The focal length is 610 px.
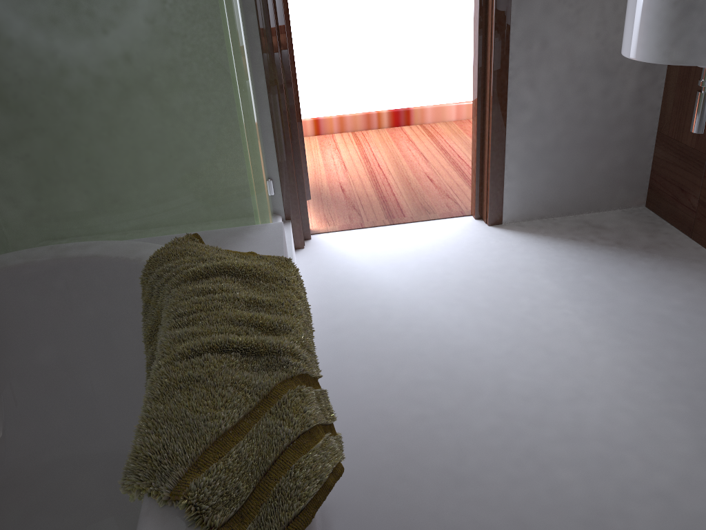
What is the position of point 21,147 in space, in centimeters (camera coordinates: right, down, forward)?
(-76, -27, 140)

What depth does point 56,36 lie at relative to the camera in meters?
1.31

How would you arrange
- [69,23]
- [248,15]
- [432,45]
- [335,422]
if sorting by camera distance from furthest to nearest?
[432,45]
[248,15]
[335,422]
[69,23]

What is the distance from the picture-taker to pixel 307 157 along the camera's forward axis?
11.3ft

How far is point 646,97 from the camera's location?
2308 millimetres

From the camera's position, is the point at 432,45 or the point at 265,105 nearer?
the point at 265,105

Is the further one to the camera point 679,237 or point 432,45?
point 432,45

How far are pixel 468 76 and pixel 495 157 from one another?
5.33 feet

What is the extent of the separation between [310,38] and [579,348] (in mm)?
2568

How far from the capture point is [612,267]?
211cm

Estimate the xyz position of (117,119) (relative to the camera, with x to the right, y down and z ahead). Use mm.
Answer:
(-539, -332, 1399)

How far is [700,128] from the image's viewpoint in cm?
186

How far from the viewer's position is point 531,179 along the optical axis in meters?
2.41

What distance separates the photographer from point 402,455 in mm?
1422

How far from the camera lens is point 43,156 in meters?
1.42

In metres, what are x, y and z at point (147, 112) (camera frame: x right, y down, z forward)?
(-0.47, -0.35, 1.40)

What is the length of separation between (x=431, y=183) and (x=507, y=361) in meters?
1.40

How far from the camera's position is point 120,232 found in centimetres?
152

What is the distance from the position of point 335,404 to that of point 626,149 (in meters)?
1.60

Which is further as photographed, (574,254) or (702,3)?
(574,254)

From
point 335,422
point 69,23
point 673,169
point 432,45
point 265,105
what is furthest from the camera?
point 432,45

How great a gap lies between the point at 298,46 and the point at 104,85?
2.40 m

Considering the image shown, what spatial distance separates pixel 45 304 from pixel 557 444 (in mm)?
1221
